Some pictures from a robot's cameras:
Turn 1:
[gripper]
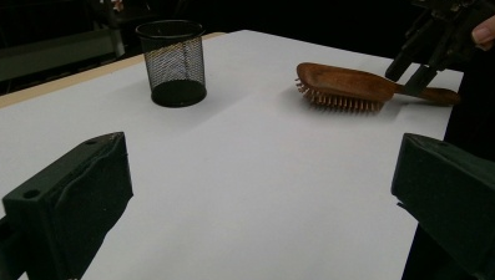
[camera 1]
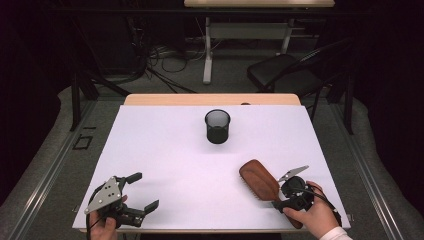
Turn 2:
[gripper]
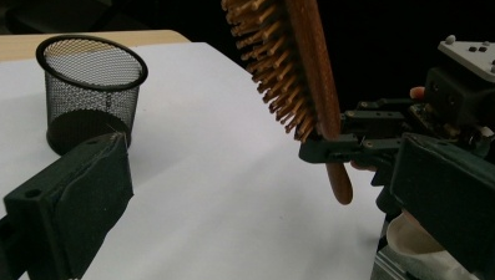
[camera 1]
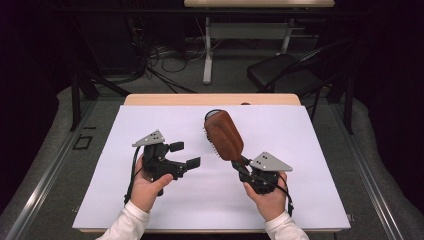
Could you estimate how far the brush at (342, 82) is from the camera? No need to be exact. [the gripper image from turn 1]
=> 36 cm
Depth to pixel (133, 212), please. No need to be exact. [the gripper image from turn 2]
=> 26 cm
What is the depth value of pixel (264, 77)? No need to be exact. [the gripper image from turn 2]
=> 15 cm
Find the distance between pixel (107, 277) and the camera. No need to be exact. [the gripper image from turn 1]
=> 19 cm
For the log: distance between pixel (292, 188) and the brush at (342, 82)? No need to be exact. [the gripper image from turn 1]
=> 17 cm
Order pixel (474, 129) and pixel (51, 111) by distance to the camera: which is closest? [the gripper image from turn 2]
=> Pixel (474, 129)
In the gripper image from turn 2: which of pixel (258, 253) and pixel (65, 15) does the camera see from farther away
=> Pixel (65, 15)
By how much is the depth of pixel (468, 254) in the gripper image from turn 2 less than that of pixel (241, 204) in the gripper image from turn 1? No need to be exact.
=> 18 cm
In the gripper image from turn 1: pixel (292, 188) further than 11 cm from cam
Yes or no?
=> Yes
